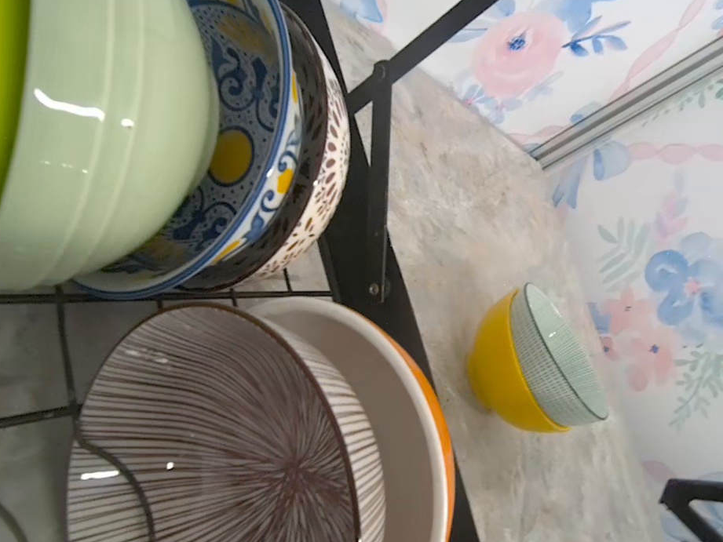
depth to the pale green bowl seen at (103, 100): 13cm
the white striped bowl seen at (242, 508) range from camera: 18cm
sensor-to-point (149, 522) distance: 19cm
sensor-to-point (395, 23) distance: 54cm
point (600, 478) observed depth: 52cm
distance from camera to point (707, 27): 63cm
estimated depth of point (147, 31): 14cm
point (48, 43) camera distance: 12cm
